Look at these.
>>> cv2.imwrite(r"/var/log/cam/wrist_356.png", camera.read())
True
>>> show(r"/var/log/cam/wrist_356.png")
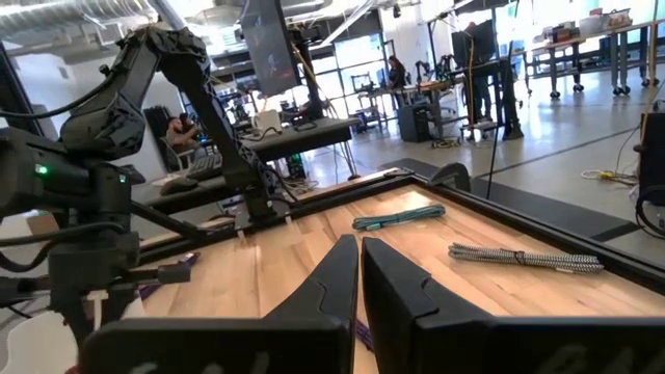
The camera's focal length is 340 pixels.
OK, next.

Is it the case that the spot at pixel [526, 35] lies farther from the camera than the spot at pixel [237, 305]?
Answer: Yes
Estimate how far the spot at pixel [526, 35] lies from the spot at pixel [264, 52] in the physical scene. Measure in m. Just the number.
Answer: 5.05
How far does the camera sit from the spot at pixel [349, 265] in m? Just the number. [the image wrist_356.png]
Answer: 0.08
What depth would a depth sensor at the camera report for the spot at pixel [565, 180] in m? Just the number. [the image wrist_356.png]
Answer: 2.64
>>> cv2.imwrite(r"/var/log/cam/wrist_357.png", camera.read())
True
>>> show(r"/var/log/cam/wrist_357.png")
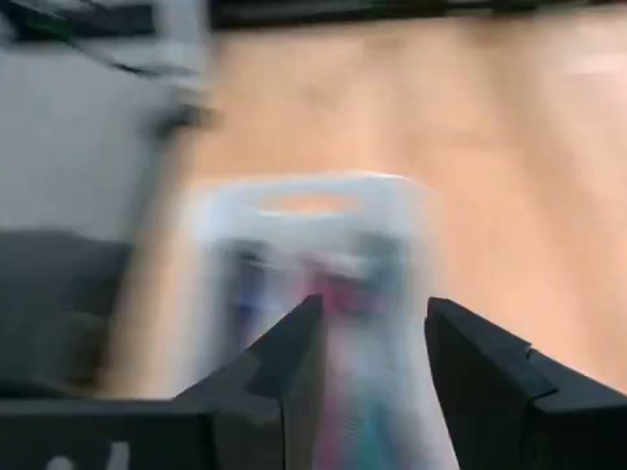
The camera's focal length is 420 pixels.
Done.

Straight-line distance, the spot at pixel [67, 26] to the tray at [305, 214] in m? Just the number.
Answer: 0.48
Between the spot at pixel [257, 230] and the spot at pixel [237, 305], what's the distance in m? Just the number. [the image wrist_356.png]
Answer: 0.27
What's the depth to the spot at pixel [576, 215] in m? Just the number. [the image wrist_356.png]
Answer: 2.12
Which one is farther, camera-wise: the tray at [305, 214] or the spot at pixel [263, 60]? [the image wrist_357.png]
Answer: spot at pixel [263, 60]
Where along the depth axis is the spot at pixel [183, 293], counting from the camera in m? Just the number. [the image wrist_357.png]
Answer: 0.32
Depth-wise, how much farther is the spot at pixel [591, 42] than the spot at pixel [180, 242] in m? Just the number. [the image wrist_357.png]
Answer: 0.08
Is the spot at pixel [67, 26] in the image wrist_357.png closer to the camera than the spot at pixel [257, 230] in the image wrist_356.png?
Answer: Yes
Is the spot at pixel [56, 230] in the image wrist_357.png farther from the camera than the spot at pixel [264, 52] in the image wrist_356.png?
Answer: No
